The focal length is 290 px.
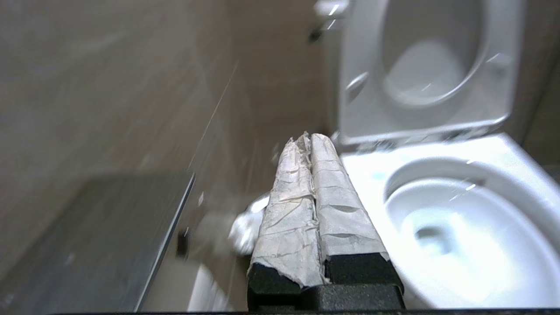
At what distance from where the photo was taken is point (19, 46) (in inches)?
8.64

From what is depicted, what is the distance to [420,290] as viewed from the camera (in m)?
0.439

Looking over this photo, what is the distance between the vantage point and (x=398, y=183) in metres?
0.672

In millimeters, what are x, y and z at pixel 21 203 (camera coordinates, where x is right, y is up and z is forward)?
(-197, -31, 213)

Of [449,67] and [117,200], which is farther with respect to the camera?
[449,67]

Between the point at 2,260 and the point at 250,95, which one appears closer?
the point at 2,260

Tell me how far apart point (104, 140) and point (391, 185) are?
575mm

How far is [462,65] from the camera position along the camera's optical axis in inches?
24.42

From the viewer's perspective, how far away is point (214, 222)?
2.040 ft

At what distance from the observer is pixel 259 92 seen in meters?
1.011

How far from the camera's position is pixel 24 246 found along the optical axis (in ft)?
0.702

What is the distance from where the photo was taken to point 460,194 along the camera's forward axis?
2.226 feet

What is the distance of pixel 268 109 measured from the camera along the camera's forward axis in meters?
1.054

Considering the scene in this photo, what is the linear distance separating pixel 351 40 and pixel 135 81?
16.81 inches

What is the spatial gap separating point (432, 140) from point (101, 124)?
69.0cm

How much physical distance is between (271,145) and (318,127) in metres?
0.203

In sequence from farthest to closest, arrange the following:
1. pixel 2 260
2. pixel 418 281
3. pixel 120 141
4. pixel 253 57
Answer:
pixel 253 57, pixel 418 281, pixel 120 141, pixel 2 260

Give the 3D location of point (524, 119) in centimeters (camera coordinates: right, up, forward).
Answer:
(85.2, 15.1, 97.7)

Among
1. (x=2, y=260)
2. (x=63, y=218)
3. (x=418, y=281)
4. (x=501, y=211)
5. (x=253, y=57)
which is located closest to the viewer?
(x=2, y=260)

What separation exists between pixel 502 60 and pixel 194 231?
0.719m

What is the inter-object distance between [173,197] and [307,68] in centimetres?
80.1

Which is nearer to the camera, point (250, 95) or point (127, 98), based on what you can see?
point (127, 98)

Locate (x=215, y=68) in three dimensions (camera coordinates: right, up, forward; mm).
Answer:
(-163, 237, 712)
